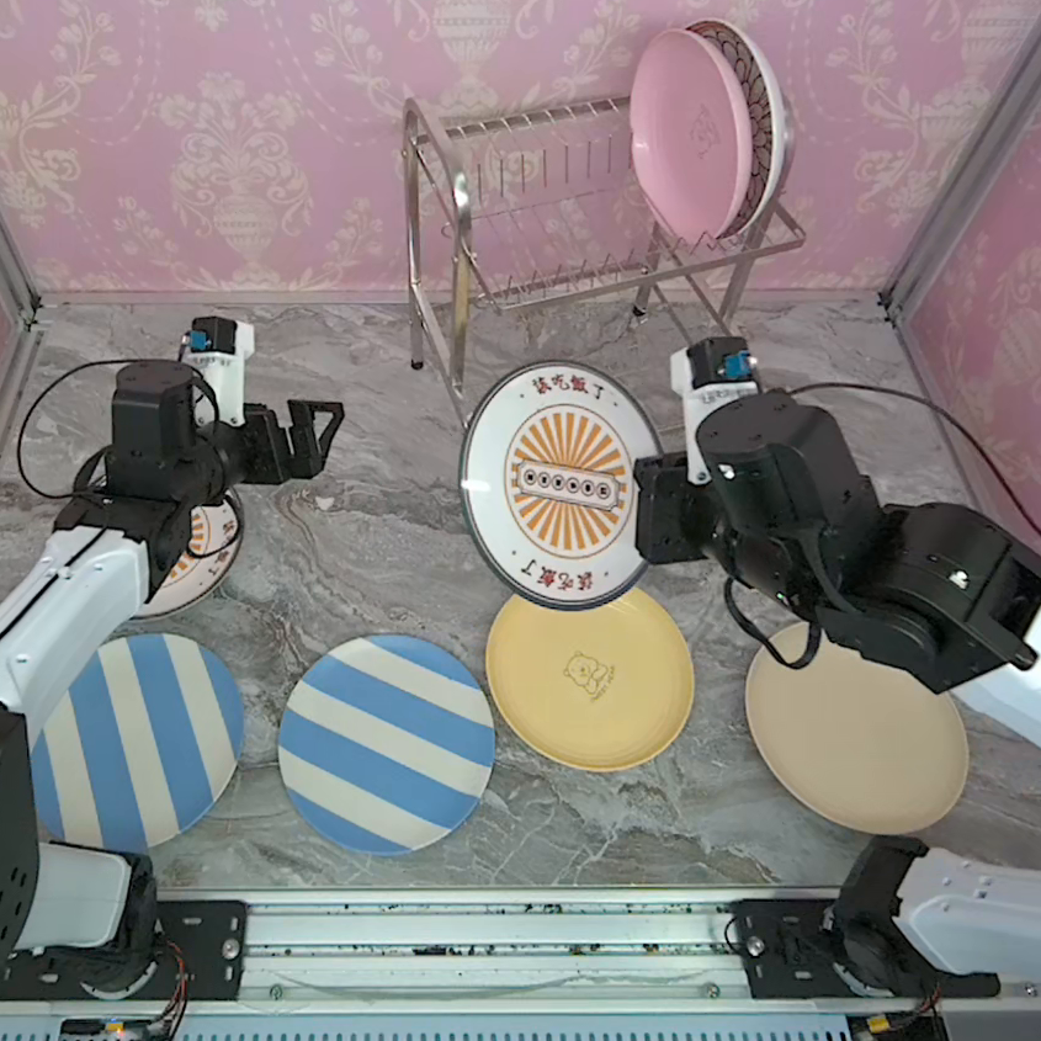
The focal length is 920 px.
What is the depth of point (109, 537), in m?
0.612
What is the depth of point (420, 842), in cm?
80.1
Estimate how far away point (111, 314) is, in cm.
122.6
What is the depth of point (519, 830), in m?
0.818
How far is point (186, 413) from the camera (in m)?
0.695
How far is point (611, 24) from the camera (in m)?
0.968
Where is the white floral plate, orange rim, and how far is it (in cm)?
(768, 102), 76.8 cm
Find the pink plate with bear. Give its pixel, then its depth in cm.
(673, 105), 90.5 cm
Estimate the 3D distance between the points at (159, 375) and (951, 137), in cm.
95.3
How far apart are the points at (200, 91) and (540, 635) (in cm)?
70.0
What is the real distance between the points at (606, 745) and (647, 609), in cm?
14.4
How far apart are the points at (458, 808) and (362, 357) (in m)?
0.554
